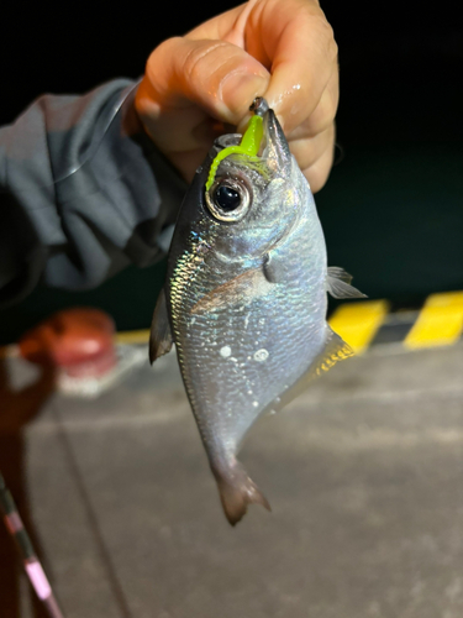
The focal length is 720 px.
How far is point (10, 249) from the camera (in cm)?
33.1
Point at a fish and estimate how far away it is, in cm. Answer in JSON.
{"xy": [246, 294], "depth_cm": 24.4}
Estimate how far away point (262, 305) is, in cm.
24.7
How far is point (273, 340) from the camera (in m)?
0.252
